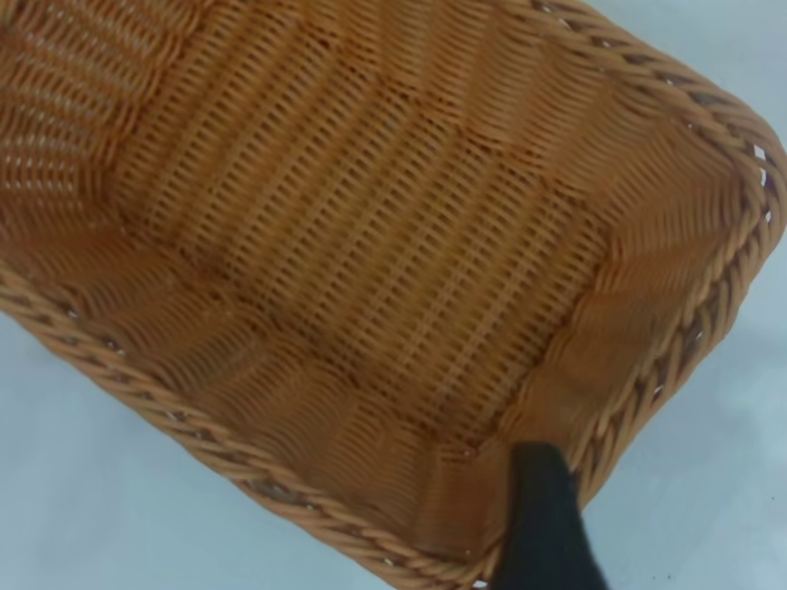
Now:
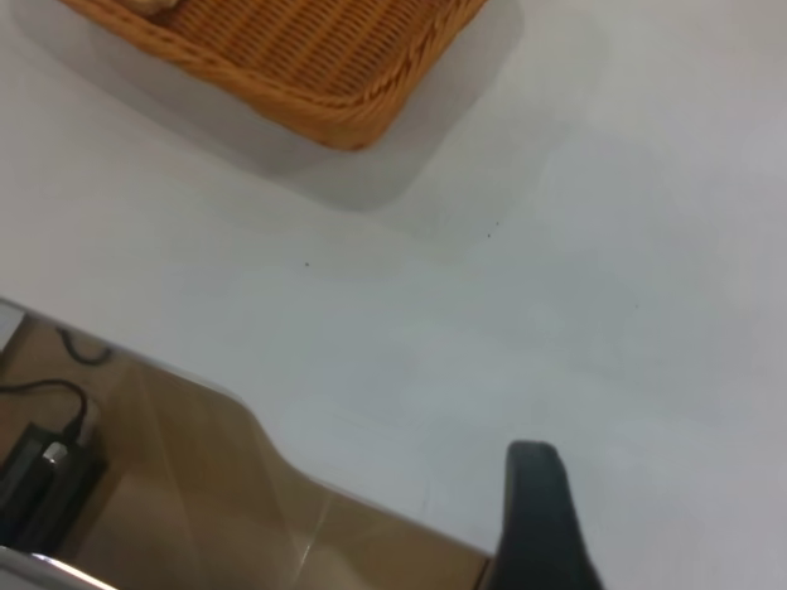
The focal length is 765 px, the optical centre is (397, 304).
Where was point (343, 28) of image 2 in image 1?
[460, 267]
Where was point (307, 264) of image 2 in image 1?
out of view
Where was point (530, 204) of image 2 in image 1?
[719, 547]
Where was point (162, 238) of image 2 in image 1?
[228, 570]
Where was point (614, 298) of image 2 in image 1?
out of view
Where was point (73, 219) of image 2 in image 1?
[124, 538]
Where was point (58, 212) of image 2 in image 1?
[106, 526]
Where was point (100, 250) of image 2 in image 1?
[157, 582]
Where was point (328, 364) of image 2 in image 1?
out of view
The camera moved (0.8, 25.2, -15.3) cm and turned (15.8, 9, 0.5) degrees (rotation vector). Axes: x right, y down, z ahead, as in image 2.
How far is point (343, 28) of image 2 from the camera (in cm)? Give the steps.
Same point in image 1: (460, 267)
Lens distortion: small
With the camera's turn undone = (460, 267) rotated by (-15.8, -9, -0.5) degrees = (339, 481)
Disparity in y = 481 - 28 = 453 px
Pixels from centre = 481 - 304 = 177 px
Depth = (focal length * move down - pixels from centre * move ahead) / disparity = (765 * 25.2 - 177 * (-15.3)) / 453 = (19278 - (-2708.1)) / 453 = 21986.1 / 453 = 48.5 cm
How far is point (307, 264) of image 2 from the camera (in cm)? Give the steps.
Same point in image 1: out of view, so can't triangulate
Estimated depth: about 44.1 cm
